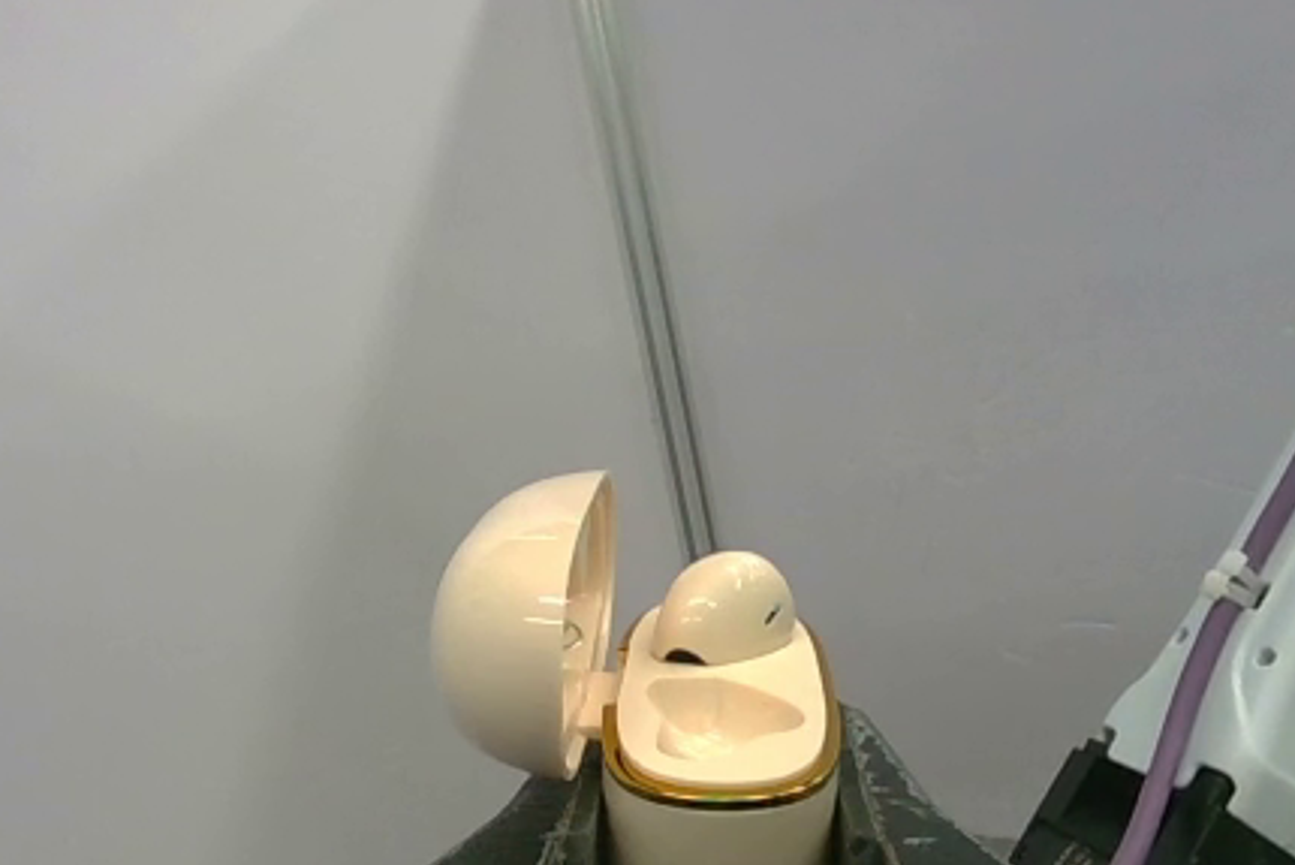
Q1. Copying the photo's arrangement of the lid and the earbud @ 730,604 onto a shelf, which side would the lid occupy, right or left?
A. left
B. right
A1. A

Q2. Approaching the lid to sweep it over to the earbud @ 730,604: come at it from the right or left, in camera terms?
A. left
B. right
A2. A

